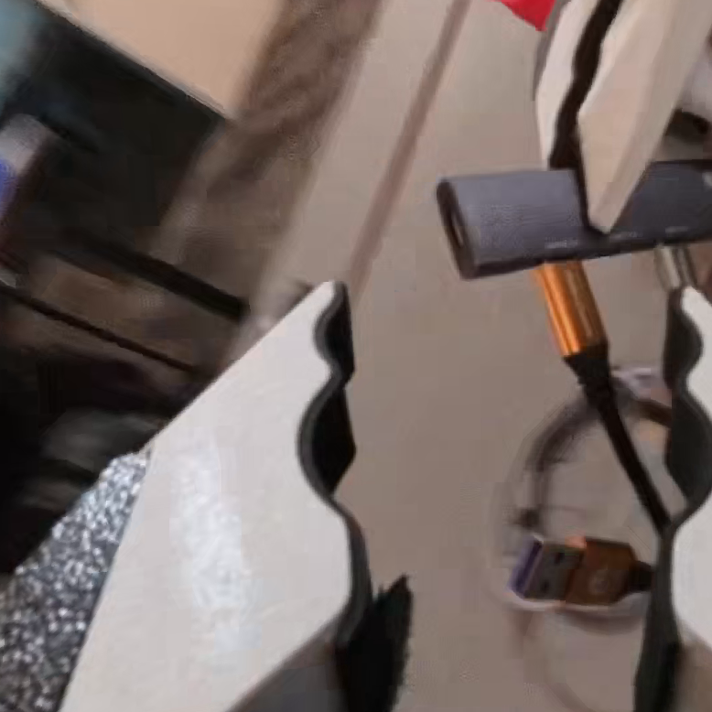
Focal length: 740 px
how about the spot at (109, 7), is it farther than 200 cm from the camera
yes
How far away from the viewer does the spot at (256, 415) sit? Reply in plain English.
10.2 cm or so.
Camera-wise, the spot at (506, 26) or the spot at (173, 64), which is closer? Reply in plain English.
The spot at (506, 26), it seems.
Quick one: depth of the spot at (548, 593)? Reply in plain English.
Depth: 13.5 cm.
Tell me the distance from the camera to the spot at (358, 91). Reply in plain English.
Looks like 76.8 cm.
